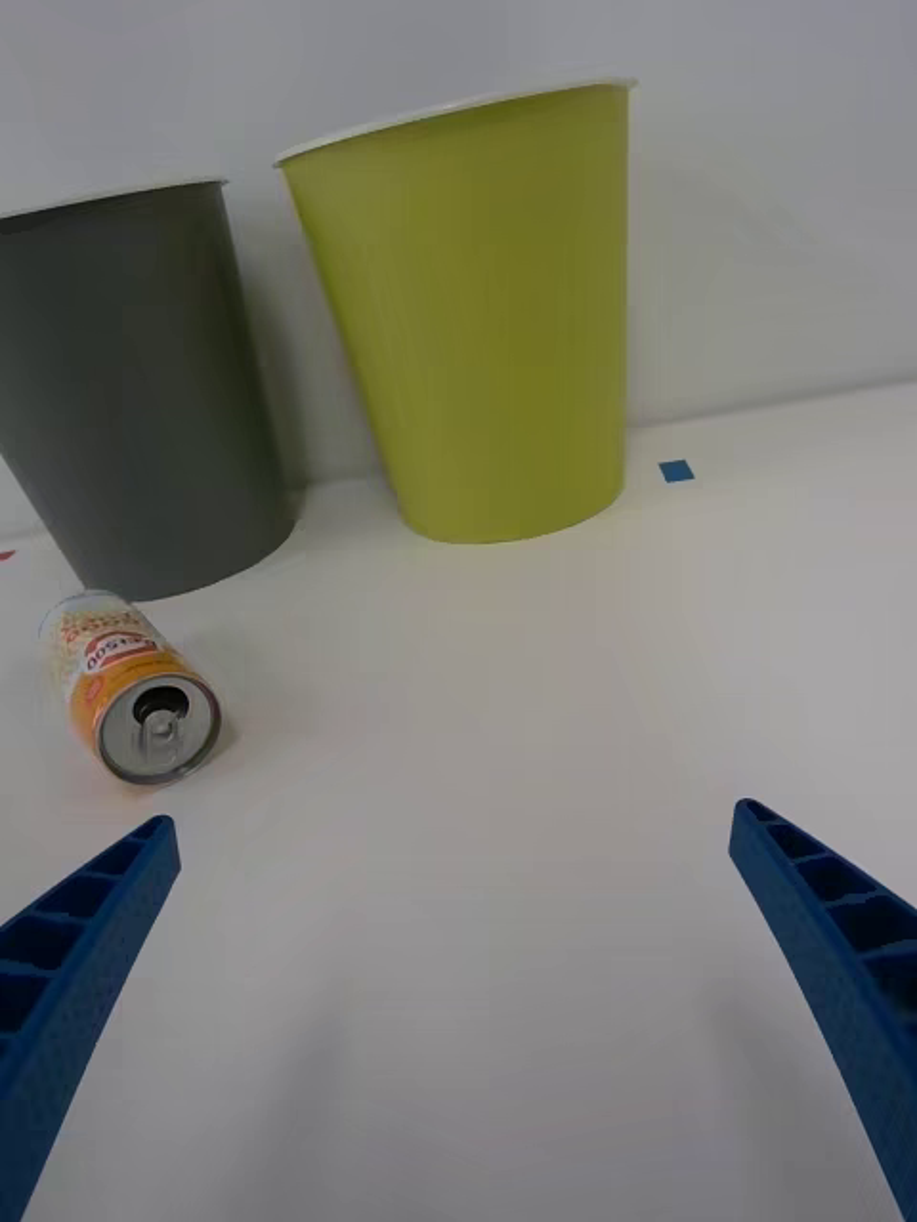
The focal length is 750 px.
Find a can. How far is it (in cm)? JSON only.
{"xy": [119, 684], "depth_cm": 30.0}
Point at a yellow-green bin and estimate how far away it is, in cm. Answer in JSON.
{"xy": [478, 298], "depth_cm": 38.7}
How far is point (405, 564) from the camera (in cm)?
46.6
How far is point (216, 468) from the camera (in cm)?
47.0
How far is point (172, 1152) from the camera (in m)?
0.190
